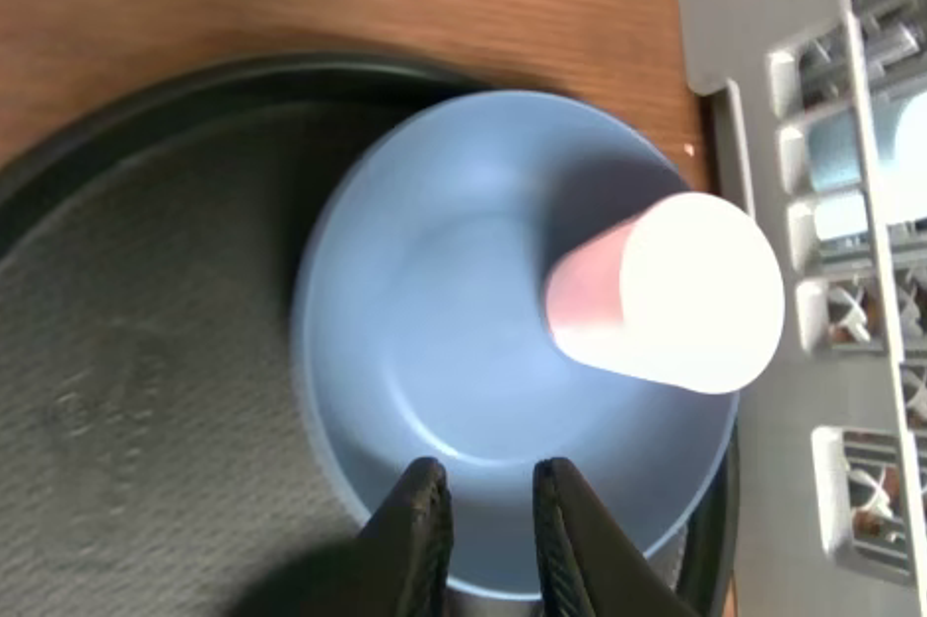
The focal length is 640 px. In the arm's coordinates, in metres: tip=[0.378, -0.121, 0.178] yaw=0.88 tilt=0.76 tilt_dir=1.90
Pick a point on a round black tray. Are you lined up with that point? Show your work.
Round black tray: at (91, 479)
Going straight down, the gripper lands at: (309, 423)
Offset right in the image ~ -0.065 m
Offset up in the image ~ -0.022 m
Image right, in the arm's axes = (cos(yaw), sin(yaw)) = (cos(0.88), sin(0.88)) = (0.637, 0.771)
Image up, in the arm's axes = (-sin(yaw), cos(yaw)) = (-0.771, 0.637)
Move = offset right * image right + offset up * image up = -0.065 * (0.637, 0.771) + (-0.022) * (-0.771, 0.637) = (-0.024, -0.064) m
New position = tip + move = (0.378, -0.121) + (-0.024, -0.064) = (0.354, -0.185) m
Distance to move = sqrt((-0.024)**2 + (-0.064)**2) = 0.068 m
Lined up (within 0.02 m)? 0.068 >= 0.02, so no
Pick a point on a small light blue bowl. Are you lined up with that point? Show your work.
Small light blue bowl: at (499, 180)
Going straight down, the gripper lands at: (309, 423)
Offset right in the image ~ 0.088 m
Offset up in the image ~ 0.107 m
Image right, in the arm's axes = (cos(yaw), sin(yaw)) = (cos(0.88), sin(0.88)) = (0.637, 0.771)
Image up, in the arm's axes = (-sin(yaw), cos(yaw)) = (-0.771, 0.637)
Move = offset right * image right + offset up * image up = 0.088 * (0.637, 0.771) + 0.107 * (-0.771, 0.637) = (-0.026, 0.136) m
New position = tip + move = (0.378, -0.121) + (-0.026, 0.136) = (0.352, 0.015) m
Distance to move = sqrt((-0.026)**2 + 0.136**2) = 0.138 m
Lined up (within 0.02 m)? 0.138 >= 0.02, so no
